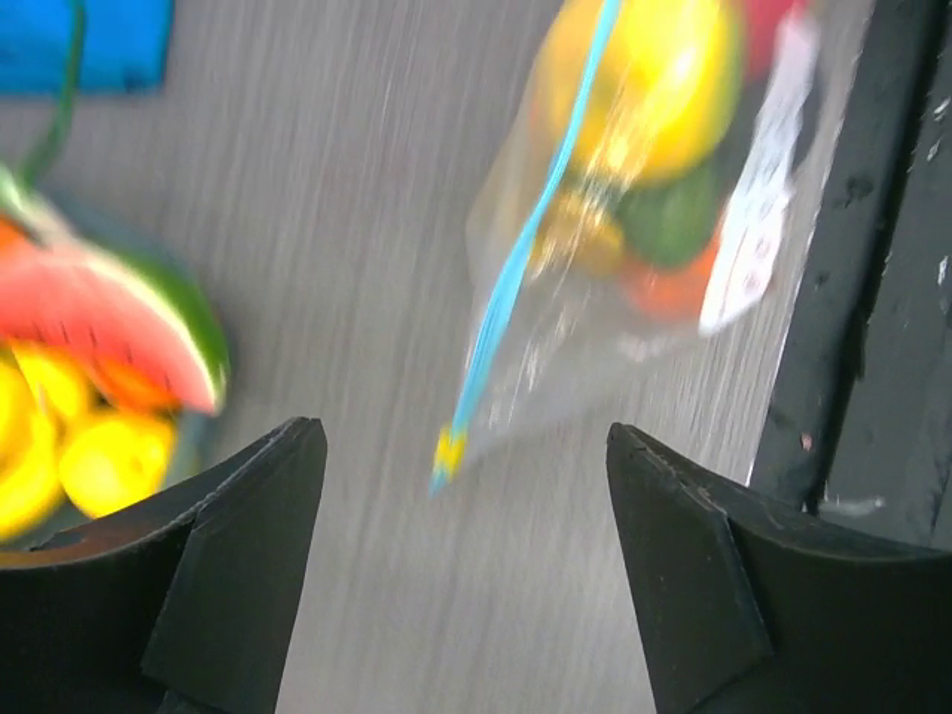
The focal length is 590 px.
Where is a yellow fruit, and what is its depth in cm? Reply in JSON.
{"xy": [116, 452], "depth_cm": 35.1}
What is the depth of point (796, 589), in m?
0.063
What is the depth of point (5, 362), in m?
0.348
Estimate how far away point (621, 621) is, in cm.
36.4
